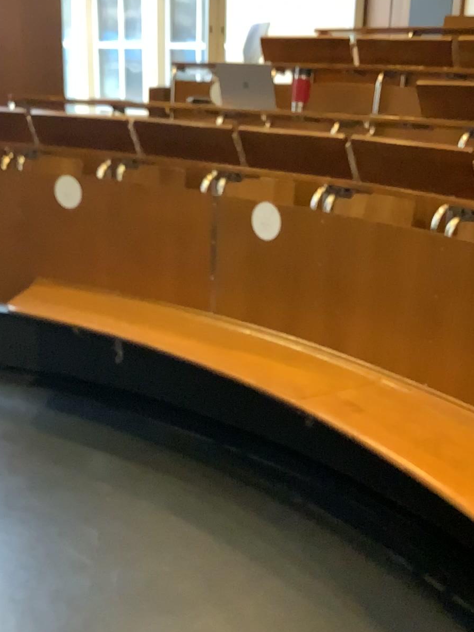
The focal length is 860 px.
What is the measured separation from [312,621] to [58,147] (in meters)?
2.59

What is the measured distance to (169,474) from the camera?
10.5ft

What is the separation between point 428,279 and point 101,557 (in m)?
1.35

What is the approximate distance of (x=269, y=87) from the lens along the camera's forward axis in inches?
170

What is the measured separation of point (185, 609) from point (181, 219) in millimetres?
1682

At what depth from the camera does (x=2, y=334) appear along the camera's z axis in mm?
4217

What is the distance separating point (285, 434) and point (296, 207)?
91 centimetres

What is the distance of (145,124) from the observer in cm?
369

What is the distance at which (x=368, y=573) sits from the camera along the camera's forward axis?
2.60 meters

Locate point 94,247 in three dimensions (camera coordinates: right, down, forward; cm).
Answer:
(-64, -31, 385)

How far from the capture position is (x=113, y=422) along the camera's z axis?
3.65 m

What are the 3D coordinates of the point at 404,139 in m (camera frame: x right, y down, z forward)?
(0.57, -0.60, 2.97)

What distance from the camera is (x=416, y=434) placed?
2.48 m

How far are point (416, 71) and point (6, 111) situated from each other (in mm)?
2069

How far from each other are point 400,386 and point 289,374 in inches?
14.9

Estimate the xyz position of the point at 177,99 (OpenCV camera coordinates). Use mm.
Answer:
(-302, -1095, 4421)

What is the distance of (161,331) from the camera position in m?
3.39

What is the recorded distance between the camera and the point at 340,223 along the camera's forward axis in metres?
3.01
